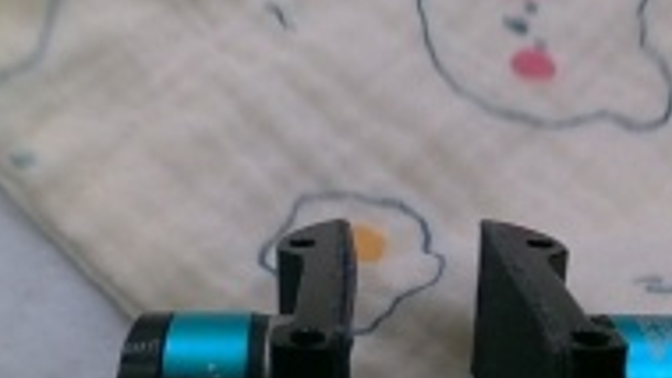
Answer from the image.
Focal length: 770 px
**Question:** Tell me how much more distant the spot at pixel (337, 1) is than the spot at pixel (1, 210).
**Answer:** Approx. 1.0 inches.

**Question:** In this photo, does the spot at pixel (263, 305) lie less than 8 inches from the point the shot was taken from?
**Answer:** Yes.

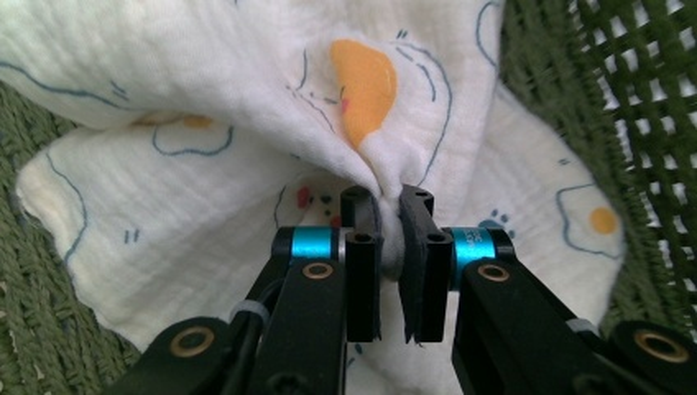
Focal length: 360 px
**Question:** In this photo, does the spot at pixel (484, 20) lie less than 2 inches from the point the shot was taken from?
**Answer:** No.

